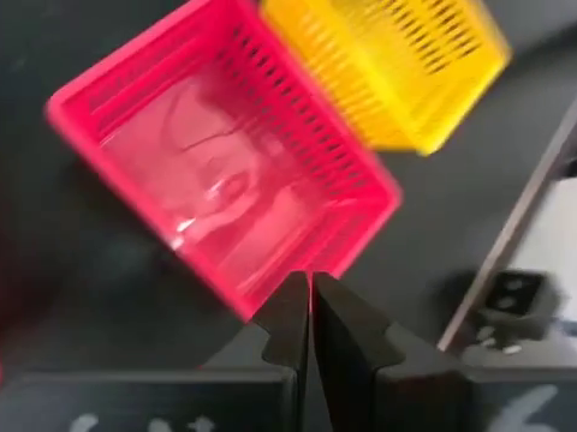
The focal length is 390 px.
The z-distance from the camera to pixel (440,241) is 0.325 metres.
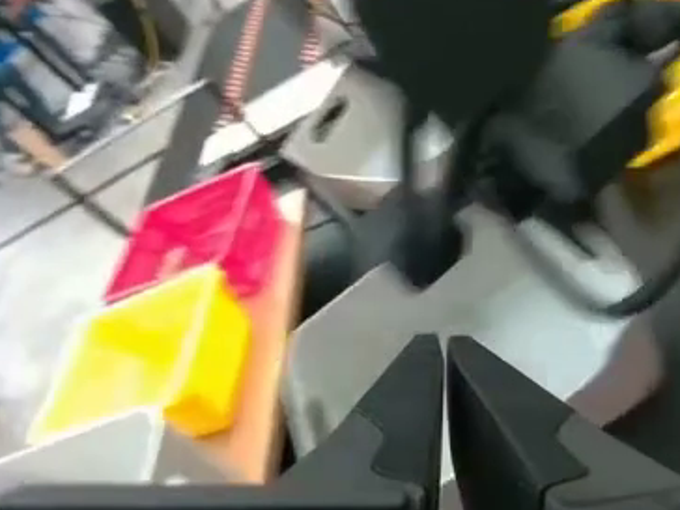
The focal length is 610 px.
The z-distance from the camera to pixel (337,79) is 0.609 metres.
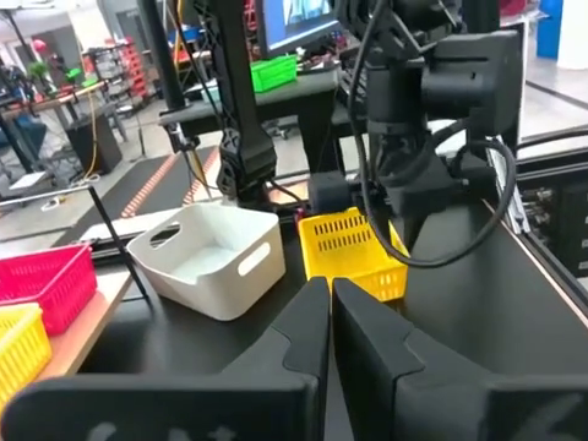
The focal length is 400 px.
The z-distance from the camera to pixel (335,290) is 0.095 metres.
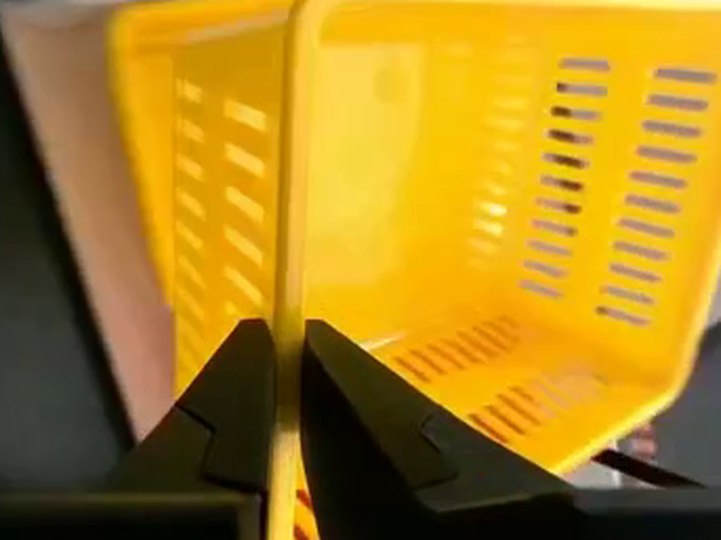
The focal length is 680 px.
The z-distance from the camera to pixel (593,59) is 0.206 metres.
